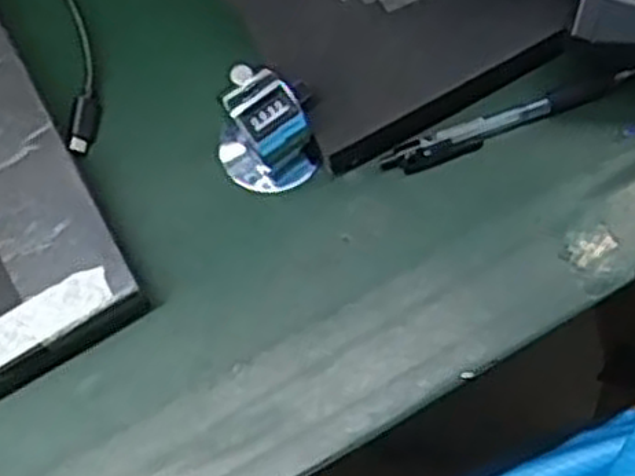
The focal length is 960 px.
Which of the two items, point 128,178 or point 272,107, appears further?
point 128,178

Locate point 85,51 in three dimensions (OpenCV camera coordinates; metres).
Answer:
(-0.119, -0.097, 0.509)

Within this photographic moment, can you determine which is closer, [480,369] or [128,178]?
[480,369]

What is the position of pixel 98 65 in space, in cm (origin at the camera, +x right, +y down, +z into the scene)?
(-11.4, -9.0, 51.1)

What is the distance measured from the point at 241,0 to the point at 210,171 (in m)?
0.09

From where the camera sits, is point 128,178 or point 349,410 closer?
point 349,410

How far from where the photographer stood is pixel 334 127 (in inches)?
18.30

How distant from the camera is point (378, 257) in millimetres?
466

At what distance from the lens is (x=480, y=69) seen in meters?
0.47

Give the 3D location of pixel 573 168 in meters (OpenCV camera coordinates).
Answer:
(0.129, -0.035, 0.470)

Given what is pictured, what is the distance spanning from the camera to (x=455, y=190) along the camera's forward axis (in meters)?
0.47

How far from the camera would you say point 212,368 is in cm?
45.9

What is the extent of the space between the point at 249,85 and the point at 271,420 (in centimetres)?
15.6

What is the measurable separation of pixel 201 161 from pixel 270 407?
13.0 cm

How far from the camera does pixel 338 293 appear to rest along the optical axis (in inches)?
18.22

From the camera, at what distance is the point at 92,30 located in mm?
514

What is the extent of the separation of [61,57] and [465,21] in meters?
0.21

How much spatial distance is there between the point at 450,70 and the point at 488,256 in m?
0.10

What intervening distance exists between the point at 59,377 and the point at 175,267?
0.240 feet

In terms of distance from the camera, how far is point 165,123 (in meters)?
0.50

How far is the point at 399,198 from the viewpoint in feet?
1.56
